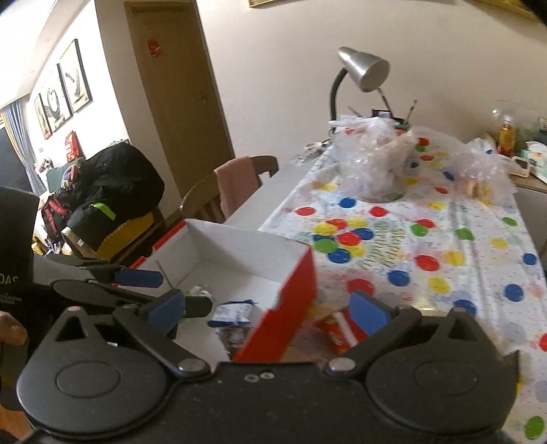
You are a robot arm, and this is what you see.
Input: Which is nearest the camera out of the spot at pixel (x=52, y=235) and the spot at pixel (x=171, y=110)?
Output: spot at pixel (x=52, y=235)
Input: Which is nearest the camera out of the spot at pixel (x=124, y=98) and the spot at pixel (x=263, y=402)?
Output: spot at pixel (x=263, y=402)
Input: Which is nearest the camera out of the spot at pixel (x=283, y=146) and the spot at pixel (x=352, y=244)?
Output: spot at pixel (x=352, y=244)
